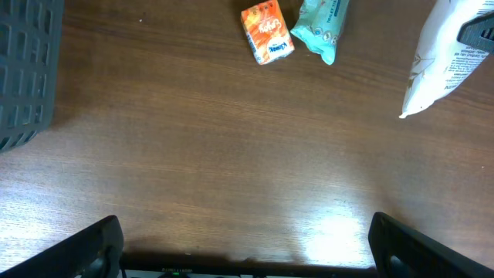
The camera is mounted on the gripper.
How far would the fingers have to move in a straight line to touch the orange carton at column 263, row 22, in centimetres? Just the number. 31.3
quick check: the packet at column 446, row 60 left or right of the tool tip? right
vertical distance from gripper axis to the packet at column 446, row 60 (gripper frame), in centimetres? 3.5 up
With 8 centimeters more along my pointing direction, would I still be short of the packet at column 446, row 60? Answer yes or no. yes
